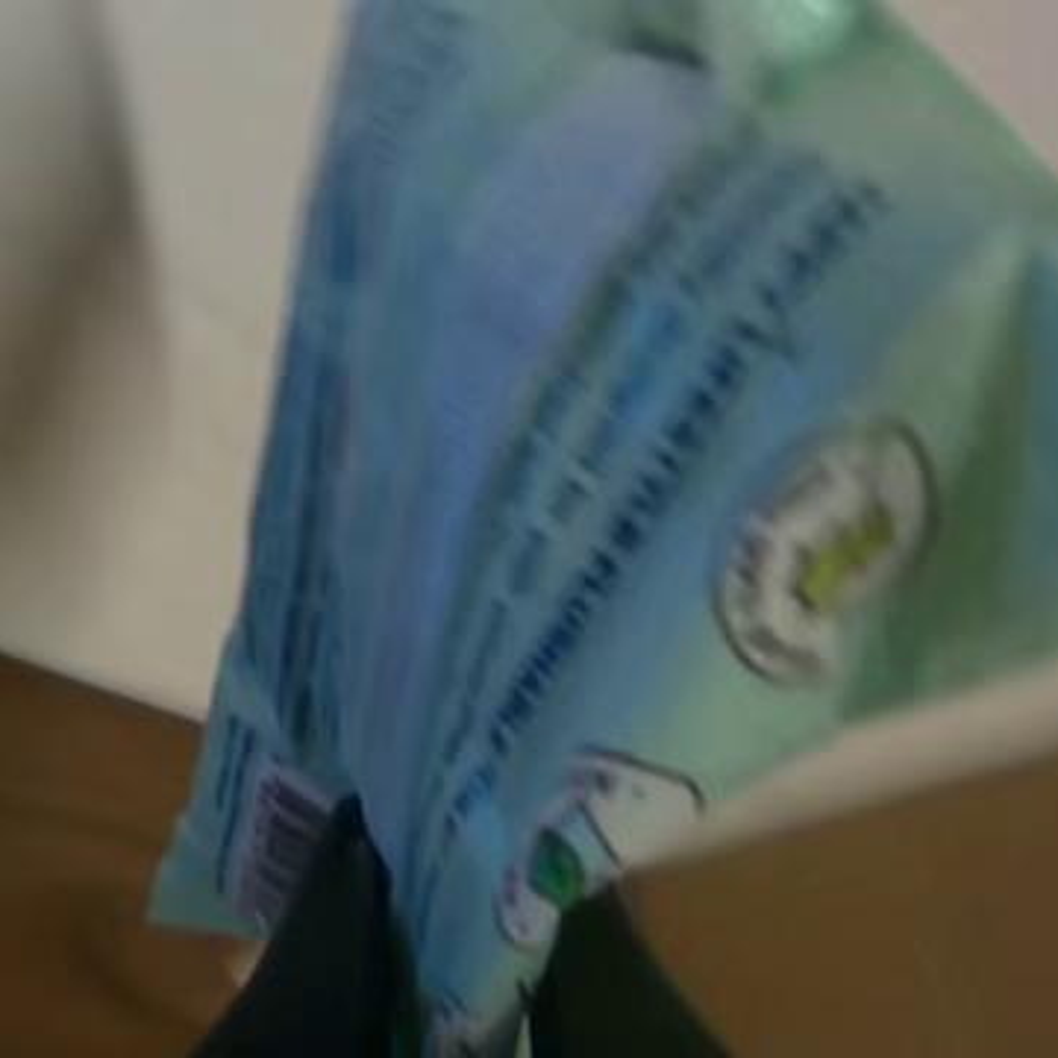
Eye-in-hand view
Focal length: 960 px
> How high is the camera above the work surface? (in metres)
roughly 0.263m
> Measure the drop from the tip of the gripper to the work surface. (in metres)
roughly 0.209m
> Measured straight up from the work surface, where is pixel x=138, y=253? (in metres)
roughly 0.155m
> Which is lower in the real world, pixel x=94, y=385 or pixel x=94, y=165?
pixel x=94, y=385
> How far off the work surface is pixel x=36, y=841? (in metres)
roughly 0.000m
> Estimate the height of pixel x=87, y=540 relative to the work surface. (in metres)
roughly 0.072m
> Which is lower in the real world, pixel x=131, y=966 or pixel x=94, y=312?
pixel x=131, y=966
